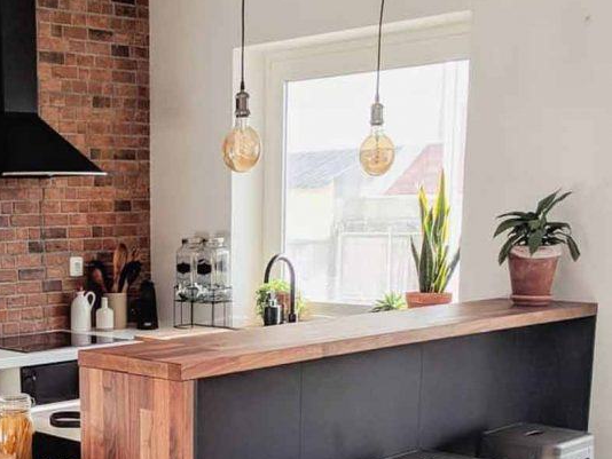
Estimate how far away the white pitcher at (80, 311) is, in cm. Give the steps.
Opposite edges: (83, 290), (80, 334)
True span ≈ 21.9 cm
Span in pixels = sqrt((83 - 80)^2 + (334 - 290)^2) = 44 px
Focal length ≈ 1050 px
Depth = focal length * true span / span in pixels = 1050 * 21.9 / 44 = 522.6 cm
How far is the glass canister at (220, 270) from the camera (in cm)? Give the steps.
Opposite edges: (216, 234), (221, 296)
True span ≈ 30.4 cm
Span in pixels = sqrt((221 - 216)^2 + (296 - 234)^2) = 62 px
Depth = focal length * true span / span in pixels = 1050 * 30.4 / 62 = 514.8 cm
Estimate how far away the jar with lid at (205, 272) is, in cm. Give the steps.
Opposite edges: (203, 236), (203, 300)
True span ≈ 31.6 cm
Span in pixels = 300 - 236 = 64 px
Depth = focal length * true span / span in pixels = 1050 * 31.6 / 64 = 518.4 cm
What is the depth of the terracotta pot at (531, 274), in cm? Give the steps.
Opposite edges: (538, 249), (538, 302)
True span ≈ 18.1 cm
Span in pixels = 302 - 249 = 53 px
Depth = focal length * true span / span in pixels = 1050 * 18.1 / 53 = 358.6 cm
